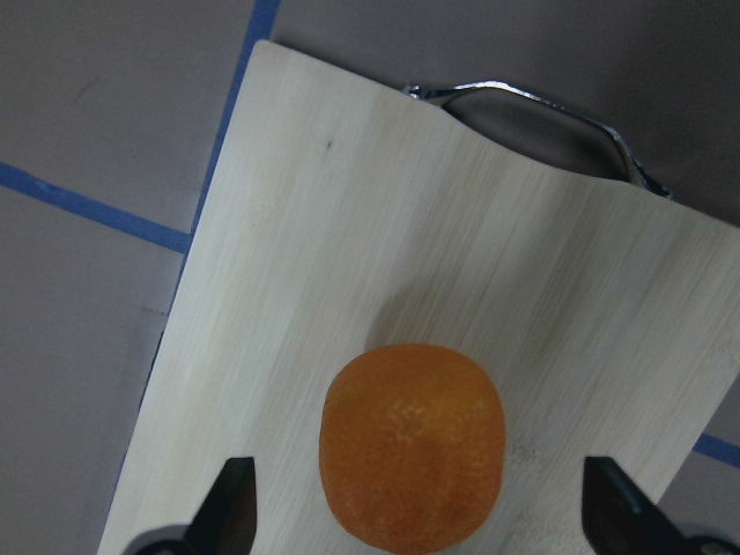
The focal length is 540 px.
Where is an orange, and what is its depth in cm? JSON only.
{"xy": [414, 444], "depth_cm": 17.8}
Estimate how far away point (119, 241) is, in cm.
25.7
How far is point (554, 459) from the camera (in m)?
0.247
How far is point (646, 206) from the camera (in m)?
0.220
